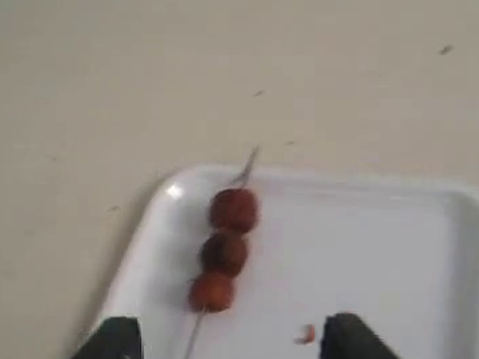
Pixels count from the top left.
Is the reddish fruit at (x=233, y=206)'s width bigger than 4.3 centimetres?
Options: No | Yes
No
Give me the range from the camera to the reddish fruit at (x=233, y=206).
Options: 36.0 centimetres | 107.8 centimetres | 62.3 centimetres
36.0 centimetres
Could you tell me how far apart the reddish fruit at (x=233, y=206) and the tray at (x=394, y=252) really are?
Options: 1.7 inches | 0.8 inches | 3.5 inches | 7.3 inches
3.5 inches
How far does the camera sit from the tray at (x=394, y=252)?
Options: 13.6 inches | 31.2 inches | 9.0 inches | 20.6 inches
13.6 inches
